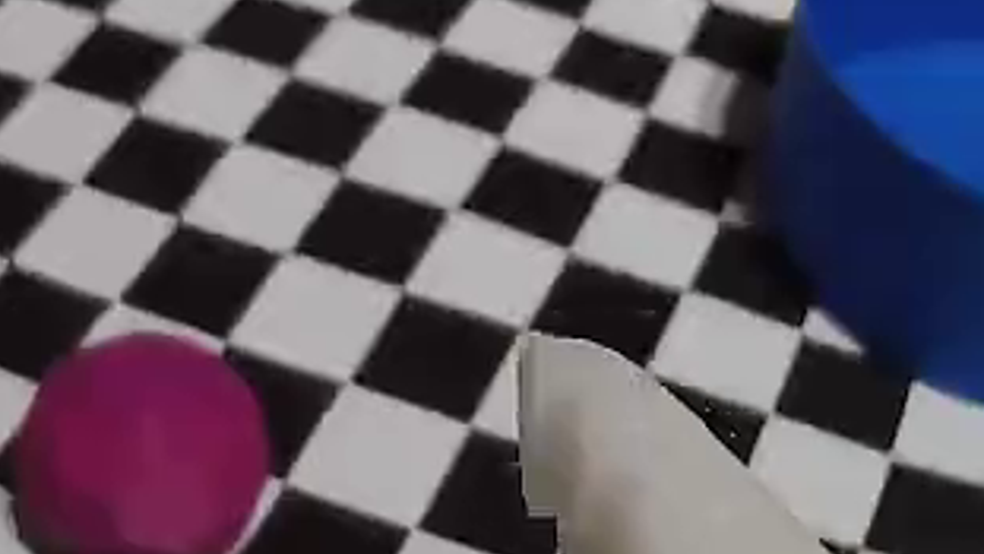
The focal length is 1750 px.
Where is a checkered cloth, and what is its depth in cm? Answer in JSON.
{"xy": [359, 74], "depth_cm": 31.5}
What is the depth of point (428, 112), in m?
0.306
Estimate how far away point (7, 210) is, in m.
0.288
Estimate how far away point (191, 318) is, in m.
0.269
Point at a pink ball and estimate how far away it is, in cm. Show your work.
Location: (140, 457)
Edge pixels: (14, 455), (267, 455)
Size in pixels = 267 - 14 = 253 px
True size ≈ 3.3 cm
Distance = focal length * true size / size in pixels = 1750 * 3.3 / 253 = 22.8 cm
